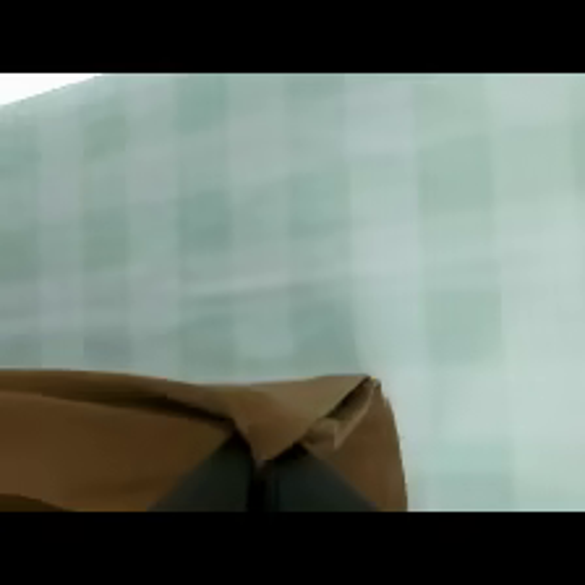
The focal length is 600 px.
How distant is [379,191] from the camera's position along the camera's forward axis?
349 mm

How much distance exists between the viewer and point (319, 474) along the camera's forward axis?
15.3 cm

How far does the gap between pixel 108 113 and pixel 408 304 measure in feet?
0.810

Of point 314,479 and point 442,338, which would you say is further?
point 442,338

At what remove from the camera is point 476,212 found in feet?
1.079

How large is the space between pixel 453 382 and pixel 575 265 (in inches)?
3.41

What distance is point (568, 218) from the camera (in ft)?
1.021

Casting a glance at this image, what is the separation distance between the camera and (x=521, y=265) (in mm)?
320

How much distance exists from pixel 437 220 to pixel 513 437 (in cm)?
12.5

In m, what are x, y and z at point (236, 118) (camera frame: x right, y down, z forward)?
(-0.011, -0.132, 0.384)

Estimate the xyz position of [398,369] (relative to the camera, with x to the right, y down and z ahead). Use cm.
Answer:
(8.3, 2.6, 34.4)

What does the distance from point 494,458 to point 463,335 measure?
68 mm

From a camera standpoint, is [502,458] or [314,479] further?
[502,458]

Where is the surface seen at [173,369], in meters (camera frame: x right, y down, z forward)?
(-0.053, 0.030, 0.398)

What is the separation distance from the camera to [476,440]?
0.324 meters

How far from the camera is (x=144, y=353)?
1.332 feet

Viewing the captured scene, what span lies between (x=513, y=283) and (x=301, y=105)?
164 mm

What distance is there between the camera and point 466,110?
332mm

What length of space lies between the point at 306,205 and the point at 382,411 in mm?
132

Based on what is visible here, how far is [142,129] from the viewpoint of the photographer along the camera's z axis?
1.344 ft

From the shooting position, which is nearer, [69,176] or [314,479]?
[314,479]
